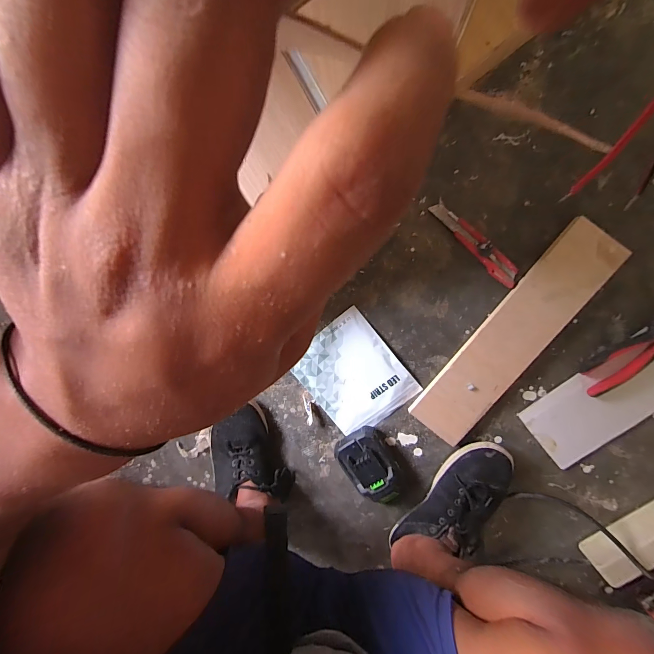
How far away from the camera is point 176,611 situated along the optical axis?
0.247 m

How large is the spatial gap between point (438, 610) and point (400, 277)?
16.52 inches

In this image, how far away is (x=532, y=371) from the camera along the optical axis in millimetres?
536

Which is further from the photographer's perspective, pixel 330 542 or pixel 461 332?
pixel 330 542

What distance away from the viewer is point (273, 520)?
1.176ft

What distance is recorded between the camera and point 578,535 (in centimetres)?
56.0

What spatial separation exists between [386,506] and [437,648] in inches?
12.82

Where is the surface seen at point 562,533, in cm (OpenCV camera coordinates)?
(40.7, 35.8, 56.3)

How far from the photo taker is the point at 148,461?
0.626 meters

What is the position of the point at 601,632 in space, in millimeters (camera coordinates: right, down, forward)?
(191, 213, 227)

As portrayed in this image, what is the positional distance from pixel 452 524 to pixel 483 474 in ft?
0.302

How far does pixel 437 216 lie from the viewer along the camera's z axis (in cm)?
52.1

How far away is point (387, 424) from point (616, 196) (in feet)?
1.513

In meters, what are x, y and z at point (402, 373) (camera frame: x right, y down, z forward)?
(0.128, 0.078, 0.548)

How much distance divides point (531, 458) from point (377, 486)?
268 millimetres

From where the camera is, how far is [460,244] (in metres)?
0.530

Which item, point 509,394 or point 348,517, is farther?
point 348,517

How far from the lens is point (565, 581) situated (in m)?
0.574

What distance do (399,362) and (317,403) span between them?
15.9cm

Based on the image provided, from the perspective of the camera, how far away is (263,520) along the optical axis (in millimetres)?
346
